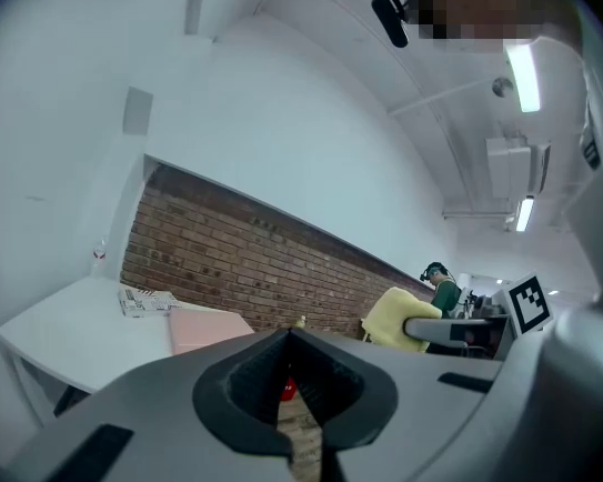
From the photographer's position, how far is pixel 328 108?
1175 mm

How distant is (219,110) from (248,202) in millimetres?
594

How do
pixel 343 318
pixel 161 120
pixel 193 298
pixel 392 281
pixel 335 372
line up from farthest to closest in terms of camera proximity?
pixel 392 281
pixel 343 318
pixel 193 298
pixel 161 120
pixel 335 372

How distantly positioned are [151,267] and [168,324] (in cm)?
49.3

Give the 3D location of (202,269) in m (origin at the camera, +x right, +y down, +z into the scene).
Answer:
(-0.611, 0.174, 0.928)

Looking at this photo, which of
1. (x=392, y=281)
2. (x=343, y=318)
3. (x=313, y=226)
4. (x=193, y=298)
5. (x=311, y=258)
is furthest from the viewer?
(x=392, y=281)

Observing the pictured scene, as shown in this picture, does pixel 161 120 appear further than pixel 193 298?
No

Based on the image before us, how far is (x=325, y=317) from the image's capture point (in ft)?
4.892

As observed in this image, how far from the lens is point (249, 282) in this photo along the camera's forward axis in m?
1.093

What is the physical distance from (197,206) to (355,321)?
1.878 meters

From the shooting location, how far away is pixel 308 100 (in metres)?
1.073

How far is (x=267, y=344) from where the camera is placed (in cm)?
8.0

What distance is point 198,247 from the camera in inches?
35.80

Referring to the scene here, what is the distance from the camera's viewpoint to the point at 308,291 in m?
1.357

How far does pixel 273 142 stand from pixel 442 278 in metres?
2.007

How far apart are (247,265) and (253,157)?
69.1 centimetres

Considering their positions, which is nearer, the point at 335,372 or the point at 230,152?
the point at 335,372

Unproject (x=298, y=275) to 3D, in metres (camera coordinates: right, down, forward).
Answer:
(-0.025, 0.275, 1.297)

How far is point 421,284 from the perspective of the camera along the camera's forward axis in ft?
8.553

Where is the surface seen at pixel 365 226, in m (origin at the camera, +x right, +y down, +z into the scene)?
(0.576, -0.136, 1.464)

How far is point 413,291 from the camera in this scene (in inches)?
99.69

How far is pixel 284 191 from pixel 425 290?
3.408m

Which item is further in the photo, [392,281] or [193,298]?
[392,281]
